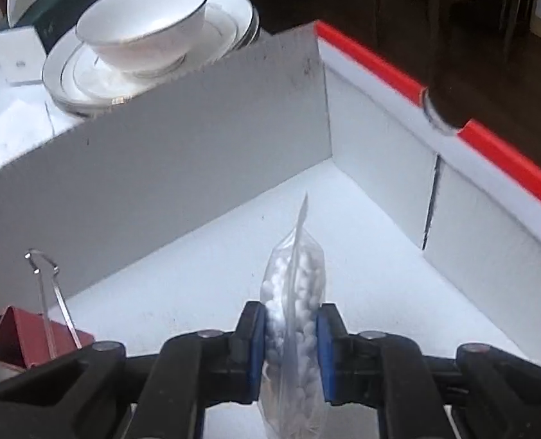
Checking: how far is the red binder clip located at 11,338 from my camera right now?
0.17 m
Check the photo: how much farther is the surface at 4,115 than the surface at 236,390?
0.35 m
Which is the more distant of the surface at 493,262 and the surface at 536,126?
the surface at 536,126
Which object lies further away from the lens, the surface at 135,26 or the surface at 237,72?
the surface at 135,26
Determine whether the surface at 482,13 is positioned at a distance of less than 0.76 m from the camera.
no
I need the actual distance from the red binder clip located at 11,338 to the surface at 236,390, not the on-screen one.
0.12 m
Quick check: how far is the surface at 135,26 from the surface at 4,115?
0.18 m
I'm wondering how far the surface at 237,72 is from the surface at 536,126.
1.43 m
